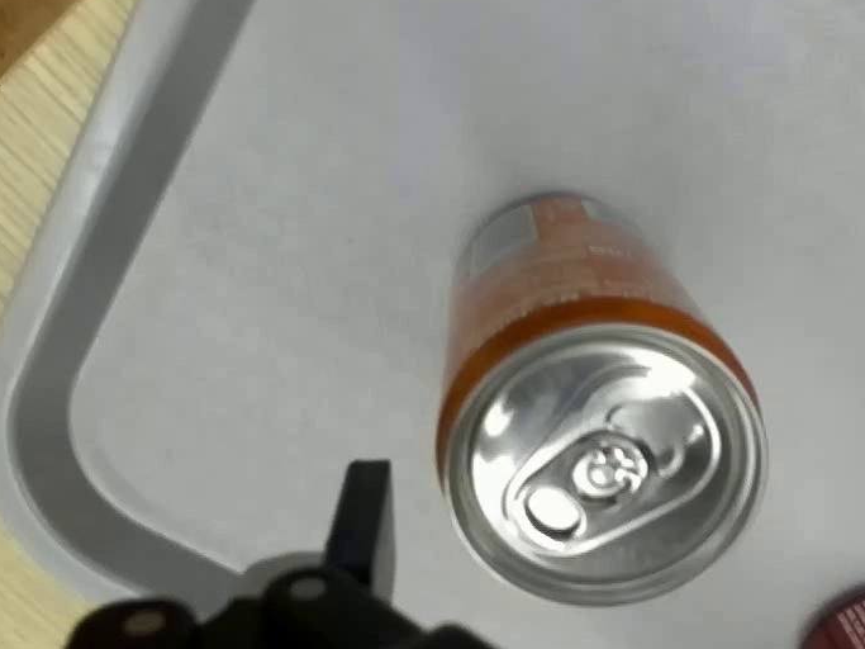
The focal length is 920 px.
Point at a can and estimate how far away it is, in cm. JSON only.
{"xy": [603, 456], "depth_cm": 15.2}
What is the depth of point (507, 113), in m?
0.232
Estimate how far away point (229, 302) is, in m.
0.251
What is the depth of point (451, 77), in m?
0.229
